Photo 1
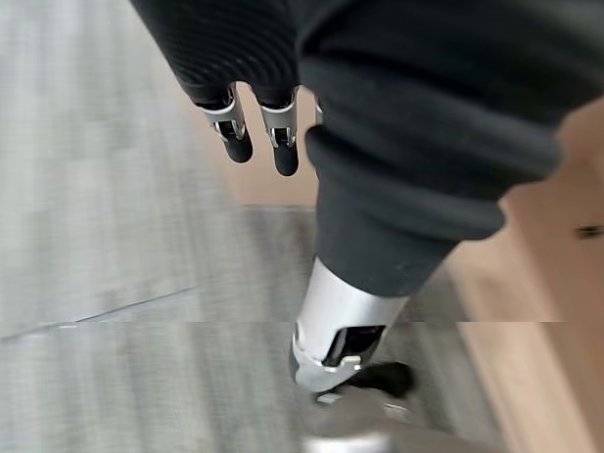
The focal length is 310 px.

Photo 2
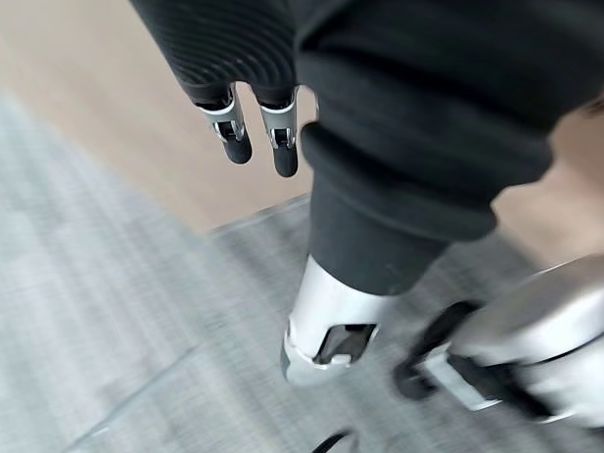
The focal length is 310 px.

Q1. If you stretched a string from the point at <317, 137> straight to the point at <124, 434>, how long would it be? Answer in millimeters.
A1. 578 millimeters

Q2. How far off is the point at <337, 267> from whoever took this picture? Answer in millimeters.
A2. 84 millimeters

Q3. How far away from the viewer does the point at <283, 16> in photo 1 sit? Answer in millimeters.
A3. 67 millimeters

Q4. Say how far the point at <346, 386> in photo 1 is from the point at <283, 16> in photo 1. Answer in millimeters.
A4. 349 millimeters

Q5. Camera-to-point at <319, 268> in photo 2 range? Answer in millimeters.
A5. 91 millimeters

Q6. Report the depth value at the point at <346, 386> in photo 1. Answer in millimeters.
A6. 331 millimeters

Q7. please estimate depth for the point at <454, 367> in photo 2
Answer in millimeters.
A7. 241 millimeters

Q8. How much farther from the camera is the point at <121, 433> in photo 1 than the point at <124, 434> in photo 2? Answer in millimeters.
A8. 70 millimeters

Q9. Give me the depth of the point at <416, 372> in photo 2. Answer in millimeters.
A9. 411 millimeters

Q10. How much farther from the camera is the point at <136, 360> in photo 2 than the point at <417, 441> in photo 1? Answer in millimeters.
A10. 254 millimeters

